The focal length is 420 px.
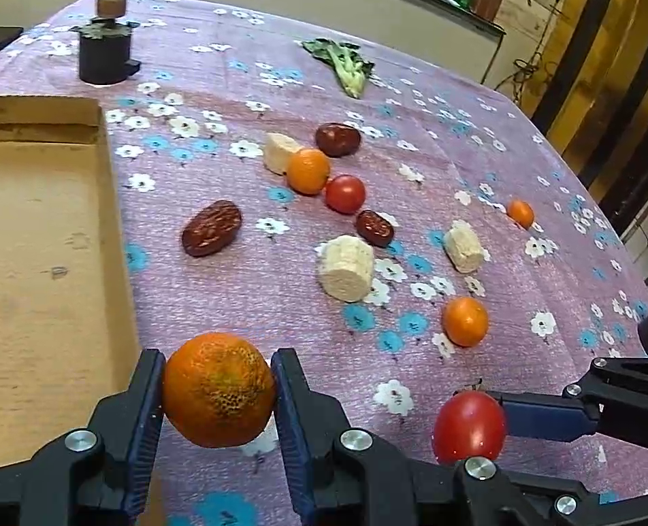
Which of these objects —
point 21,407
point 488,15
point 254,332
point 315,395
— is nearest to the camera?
point 315,395

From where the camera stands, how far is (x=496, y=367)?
280 millimetres

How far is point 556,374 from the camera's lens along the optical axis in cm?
29.6

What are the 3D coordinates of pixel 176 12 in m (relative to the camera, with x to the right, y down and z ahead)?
(-0.219, -0.415, 0.571)

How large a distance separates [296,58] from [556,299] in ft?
1.51

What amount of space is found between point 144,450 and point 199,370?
2.8 cm

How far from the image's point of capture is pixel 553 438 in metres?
0.15

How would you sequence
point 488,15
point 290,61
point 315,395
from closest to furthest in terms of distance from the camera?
point 315,395
point 290,61
point 488,15

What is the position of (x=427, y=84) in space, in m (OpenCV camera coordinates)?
(0.197, -0.308, 0.684)

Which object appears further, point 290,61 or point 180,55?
point 290,61

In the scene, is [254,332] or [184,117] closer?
[254,332]

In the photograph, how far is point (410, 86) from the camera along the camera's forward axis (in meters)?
0.64

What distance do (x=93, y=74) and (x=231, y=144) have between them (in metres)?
0.17

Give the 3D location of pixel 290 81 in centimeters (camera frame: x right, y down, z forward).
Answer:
(-3.3, -22.5, 49.0)

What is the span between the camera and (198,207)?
0.918 feet

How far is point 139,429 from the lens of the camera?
0.257 ft

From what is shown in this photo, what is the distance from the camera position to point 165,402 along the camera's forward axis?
102 mm

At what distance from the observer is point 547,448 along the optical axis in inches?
9.79

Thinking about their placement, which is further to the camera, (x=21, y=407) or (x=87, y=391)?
(x=87, y=391)

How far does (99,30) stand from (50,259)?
275 mm

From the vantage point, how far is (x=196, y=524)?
0.489ft

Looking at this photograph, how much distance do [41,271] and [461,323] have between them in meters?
0.26

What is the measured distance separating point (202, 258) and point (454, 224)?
0.24 m
